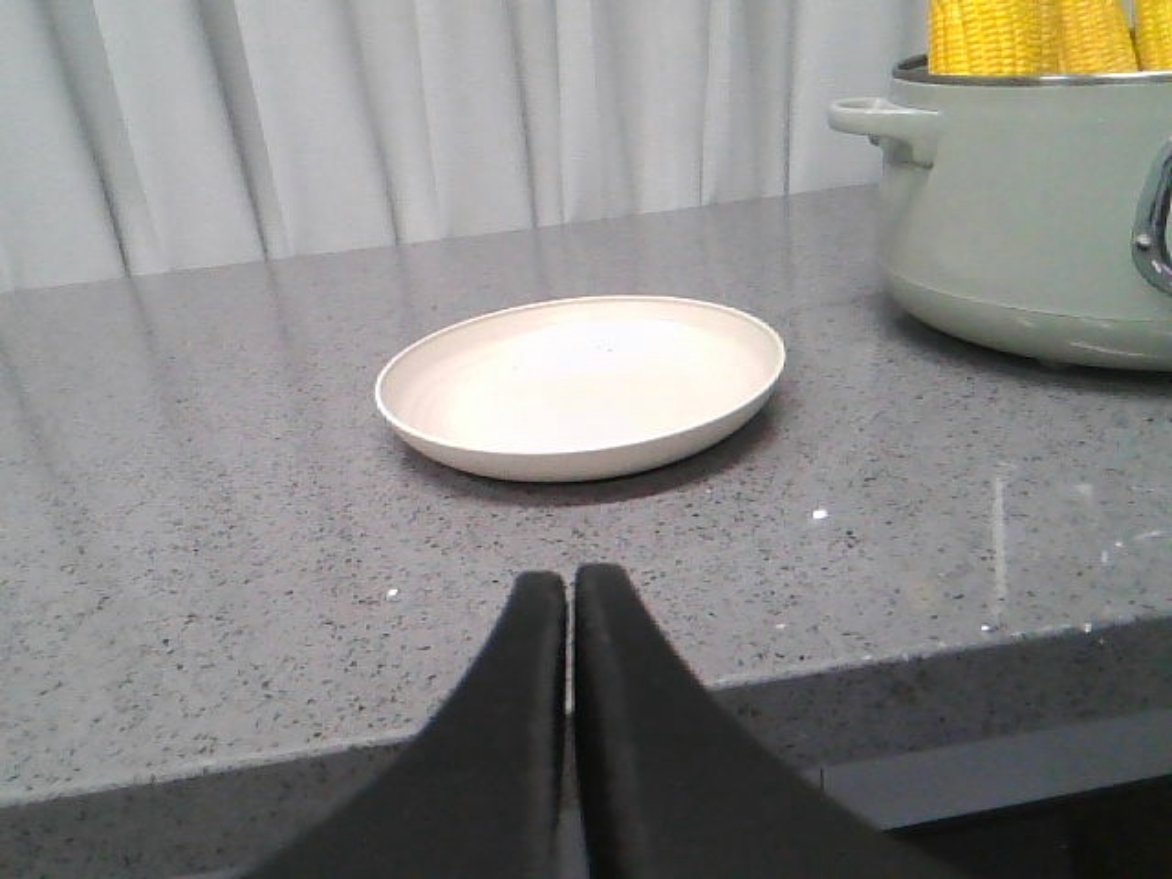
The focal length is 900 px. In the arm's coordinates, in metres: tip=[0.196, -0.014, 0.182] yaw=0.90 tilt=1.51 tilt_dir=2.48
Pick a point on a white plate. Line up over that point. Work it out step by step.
White plate: pixel (599, 385)
Going straight down, the gripper lands: below the picture
Offset right in the picture ≈ 0.014 m
Offset up in the picture ≈ 0.314 m
Picture right, in the arm's axes = (cos(yaw), sin(yaw)) = (cos(0.90), sin(0.90)) = (0.622, 0.783)
Picture up, in the arm's axes = (-sin(yaw), cos(yaw)) = (-0.783, 0.622)
Move = offset right * picture right + offset up * picture up = 0.014 * (0.622, 0.783) + 0.314 * (-0.783, 0.622) = (-0.237, 0.206) m
New position = tip + move = (0.196, -0.014) + (-0.237, 0.206) = (-0.041, 0.192) m
Distance to move = sqrt((-0.237)^2 + 0.206^2) = 0.314 m
Lined up to begin with (within 0.02 m)? 0.314 >= 0.02, so no
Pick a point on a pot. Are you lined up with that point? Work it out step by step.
Pot: pixel (1028, 187)
Going straight down, the gripper lands: below the picture
Offset right in the picture ≈ 0.204 m
Offset up in the picture ≈ 0.295 m
Picture right, in the arm's axes = (cos(yaw), sin(yaw)) = (cos(0.90), sin(0.90)) = (0.622, 0.783)
Picture up, in the arm's axes = (-sin(yaw), cos(yaw)) = (-0.783, 0.622)
Move = offset right * picture right + offset up * picture up = 0.204 * (0.622, 0.783) + 0.295 * (-0.783, 0.622) = (-0.104, 0.343) m
New position = tip + move = (0.196, -0.014) + (-0.104, 0.343) = (0.092, 0.329) m
Distance to move = sqrt((-0.104)^2 + 0.343^2) = 0.358 m
Lined up (within 0.02 m)? 0.358 >= 0.02, so no
